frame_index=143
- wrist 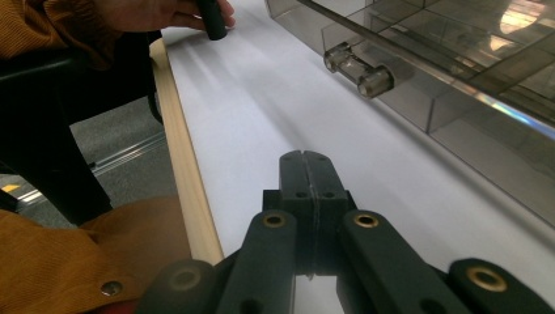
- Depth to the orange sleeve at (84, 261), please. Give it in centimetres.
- ~23.2 centimetres
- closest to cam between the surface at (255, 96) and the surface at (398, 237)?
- the surface at (398, 237)
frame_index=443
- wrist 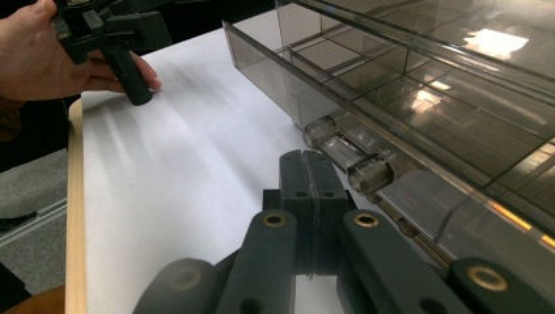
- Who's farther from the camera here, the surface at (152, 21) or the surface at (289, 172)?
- the surface at (152, 21)
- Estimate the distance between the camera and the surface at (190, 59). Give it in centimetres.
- ~37.4 centimetres
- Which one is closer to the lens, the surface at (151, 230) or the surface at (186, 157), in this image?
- the surface at (151, 230)
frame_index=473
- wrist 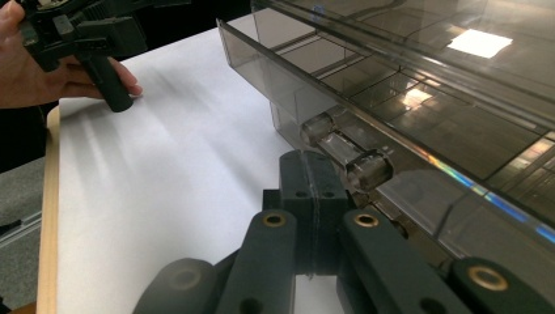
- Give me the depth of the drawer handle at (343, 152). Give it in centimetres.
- ~9.4 centimetres
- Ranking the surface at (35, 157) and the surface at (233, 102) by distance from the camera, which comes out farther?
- the surface at (35, 157)
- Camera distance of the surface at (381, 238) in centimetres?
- ~6.0 centimetres
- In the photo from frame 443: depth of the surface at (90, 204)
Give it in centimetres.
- ~22.0 centimetres
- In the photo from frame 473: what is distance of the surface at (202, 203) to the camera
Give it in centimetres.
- ~20.0 centimetres
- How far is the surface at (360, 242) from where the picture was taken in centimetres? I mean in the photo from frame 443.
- ~5.9 centimetres
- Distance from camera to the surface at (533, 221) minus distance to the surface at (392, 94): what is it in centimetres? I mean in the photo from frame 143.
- ~2.5 centimetres
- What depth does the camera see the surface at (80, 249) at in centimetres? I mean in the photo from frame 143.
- ~24.1 centimetres
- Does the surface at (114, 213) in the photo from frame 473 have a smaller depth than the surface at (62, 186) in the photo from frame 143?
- yes
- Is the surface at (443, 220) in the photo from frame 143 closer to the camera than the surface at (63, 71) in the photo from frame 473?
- yes
